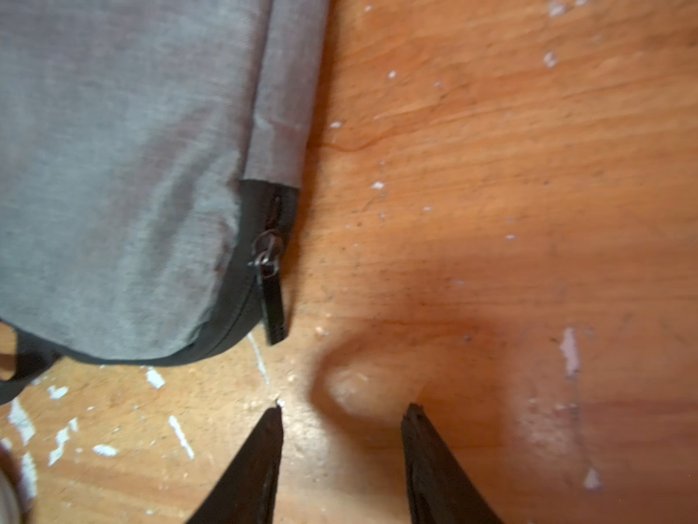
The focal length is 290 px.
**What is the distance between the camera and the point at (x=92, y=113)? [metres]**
0.099 metres

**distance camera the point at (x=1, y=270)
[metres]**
0.113 metres

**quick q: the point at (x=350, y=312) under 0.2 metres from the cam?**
yes

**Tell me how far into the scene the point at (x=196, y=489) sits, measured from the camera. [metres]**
0.124 metres

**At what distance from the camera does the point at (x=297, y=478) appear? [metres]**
0.110 metres

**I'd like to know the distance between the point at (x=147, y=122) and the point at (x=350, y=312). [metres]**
0.089 metres

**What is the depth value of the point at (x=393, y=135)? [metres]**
0.103 metres

